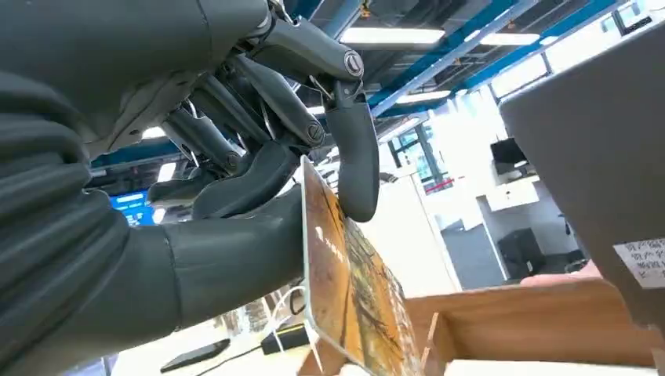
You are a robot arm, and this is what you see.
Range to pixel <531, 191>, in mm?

The depth is 2176 mm.

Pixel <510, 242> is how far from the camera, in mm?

It's roughly 2364 mm from the lens.

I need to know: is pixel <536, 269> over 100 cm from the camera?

yes

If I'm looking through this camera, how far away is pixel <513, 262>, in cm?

Around 236.2 cm.

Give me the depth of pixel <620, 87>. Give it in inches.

It's 5.4 in away.

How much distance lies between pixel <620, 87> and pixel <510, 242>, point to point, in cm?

250.6 cm or so.

